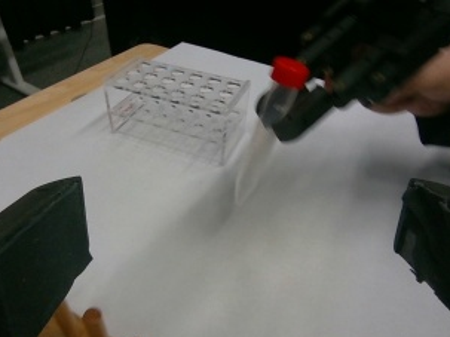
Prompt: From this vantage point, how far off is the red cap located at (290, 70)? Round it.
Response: 19 centimeters

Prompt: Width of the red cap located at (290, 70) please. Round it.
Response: 2 centimeters

